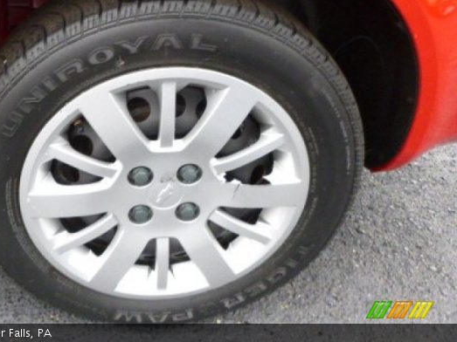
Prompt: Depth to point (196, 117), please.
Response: Looks like 1.4 m.

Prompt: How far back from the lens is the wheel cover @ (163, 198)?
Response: Depth: 1.4 m.

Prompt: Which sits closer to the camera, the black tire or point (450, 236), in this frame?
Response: Pretty sure it's the black tire.

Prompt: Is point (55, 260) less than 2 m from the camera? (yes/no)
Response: yes

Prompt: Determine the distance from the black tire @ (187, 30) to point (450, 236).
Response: Somewhere around 0.7 m.

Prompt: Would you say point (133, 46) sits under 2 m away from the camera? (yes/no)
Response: yes

